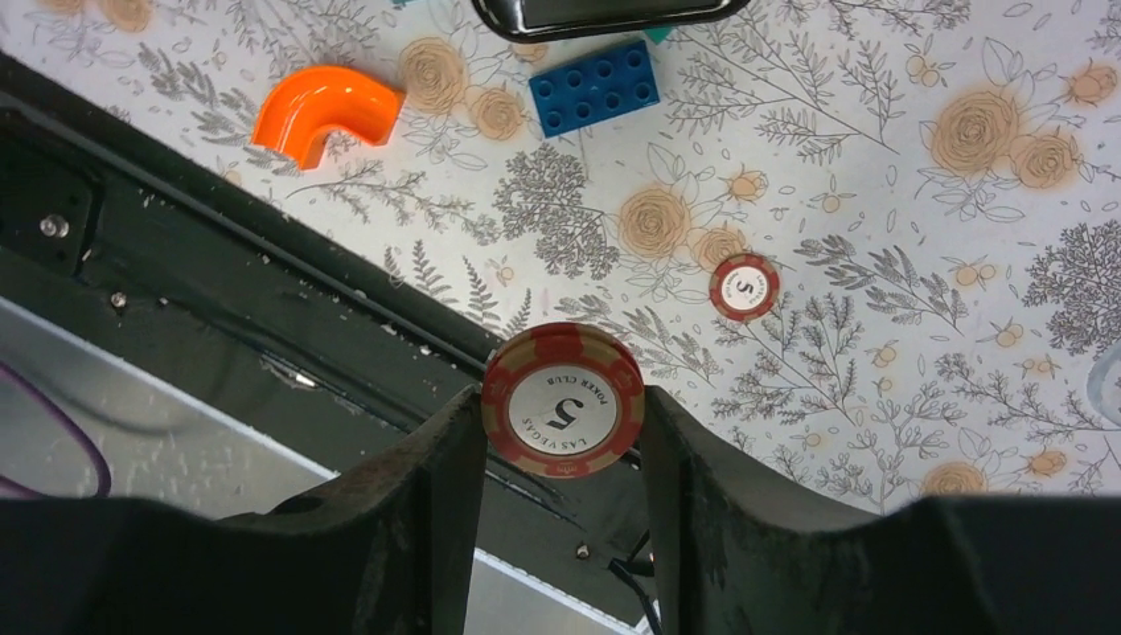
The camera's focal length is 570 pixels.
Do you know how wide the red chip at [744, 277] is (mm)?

Something like 40 mm.

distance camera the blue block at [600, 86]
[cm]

Roughly 29.6 cm.

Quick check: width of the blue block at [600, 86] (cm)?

Approximately 3.2 cm.

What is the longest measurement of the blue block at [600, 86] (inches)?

Estimated 2.5 in.

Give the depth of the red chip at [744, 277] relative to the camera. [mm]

It's 330 mm away.

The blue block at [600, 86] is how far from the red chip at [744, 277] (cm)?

13.3 cm

